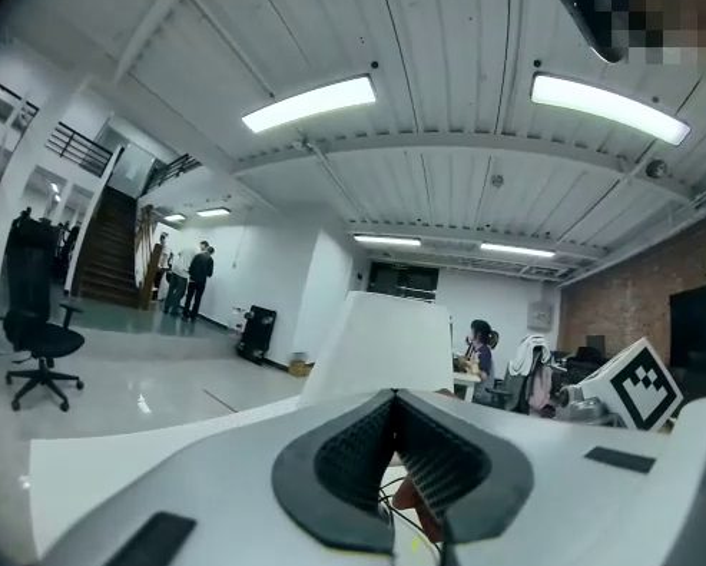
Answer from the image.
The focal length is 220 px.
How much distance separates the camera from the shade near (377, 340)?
0.21 metres
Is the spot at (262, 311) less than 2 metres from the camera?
no
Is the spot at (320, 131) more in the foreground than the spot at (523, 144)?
no
